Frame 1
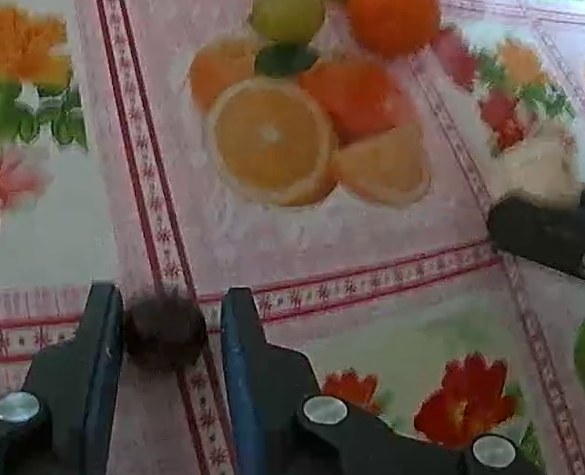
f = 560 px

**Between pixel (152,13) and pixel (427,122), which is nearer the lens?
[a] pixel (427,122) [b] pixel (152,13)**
[b] pixel (152,13)

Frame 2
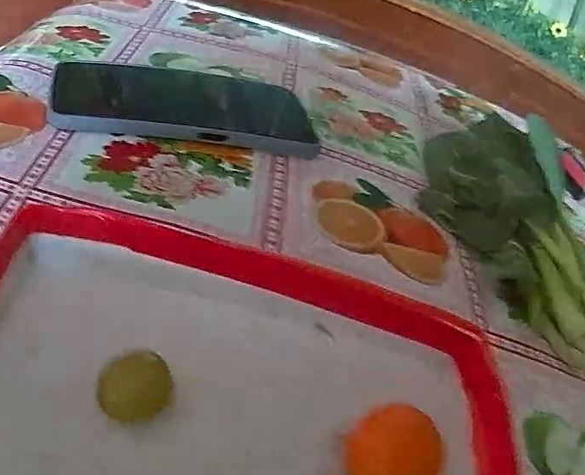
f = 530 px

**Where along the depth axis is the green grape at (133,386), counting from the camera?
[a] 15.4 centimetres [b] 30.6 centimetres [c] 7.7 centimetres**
[a] 15.4 centimetres

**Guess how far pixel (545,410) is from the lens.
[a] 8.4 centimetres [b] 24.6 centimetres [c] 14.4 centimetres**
[b] 24.6 centimetres

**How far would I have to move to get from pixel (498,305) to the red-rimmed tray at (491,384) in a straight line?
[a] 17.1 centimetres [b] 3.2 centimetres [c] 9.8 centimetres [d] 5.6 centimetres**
[c] 9.8 centimetres

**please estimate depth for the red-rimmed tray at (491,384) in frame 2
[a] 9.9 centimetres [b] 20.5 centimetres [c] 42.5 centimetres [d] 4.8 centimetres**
[b] 20.5 centimetres

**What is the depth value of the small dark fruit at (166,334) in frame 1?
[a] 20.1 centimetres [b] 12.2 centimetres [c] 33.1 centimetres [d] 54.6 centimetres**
[b] 12.2 centimetres

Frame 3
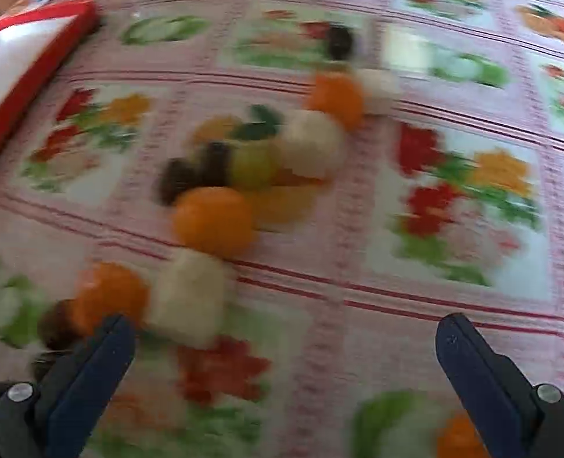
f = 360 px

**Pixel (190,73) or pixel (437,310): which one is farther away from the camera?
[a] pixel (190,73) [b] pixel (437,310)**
[a] pixel (190,73)

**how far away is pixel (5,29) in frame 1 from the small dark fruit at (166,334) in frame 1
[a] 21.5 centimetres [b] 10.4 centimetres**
[b] 10.4 centimetres

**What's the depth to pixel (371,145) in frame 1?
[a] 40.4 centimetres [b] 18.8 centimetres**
[b] 18.8 centimetres

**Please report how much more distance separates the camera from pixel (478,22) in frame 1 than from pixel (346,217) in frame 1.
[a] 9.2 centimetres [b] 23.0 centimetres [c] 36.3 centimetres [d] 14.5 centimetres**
[a] 9.2 centimetres

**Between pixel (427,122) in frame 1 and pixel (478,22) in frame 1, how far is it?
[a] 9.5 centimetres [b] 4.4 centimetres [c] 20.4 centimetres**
[a] 9.5 centimetres

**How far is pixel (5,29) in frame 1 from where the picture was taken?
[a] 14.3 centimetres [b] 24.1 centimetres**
[a] 14.3 centimetres

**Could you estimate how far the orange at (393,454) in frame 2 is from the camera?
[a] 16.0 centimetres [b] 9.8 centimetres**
[a] 16.0 centimetres

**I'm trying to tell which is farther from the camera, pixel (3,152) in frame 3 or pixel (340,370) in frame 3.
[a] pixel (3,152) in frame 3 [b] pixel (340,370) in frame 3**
[a] pixel (3,152) in frame 3

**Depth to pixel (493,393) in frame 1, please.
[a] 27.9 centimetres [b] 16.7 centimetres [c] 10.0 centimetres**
[b] 16.7 centimetres

